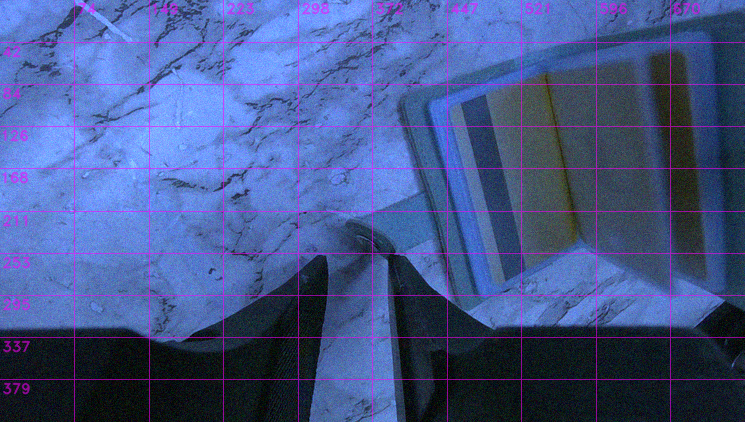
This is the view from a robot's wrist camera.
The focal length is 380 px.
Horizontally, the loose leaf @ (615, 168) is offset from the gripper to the right.
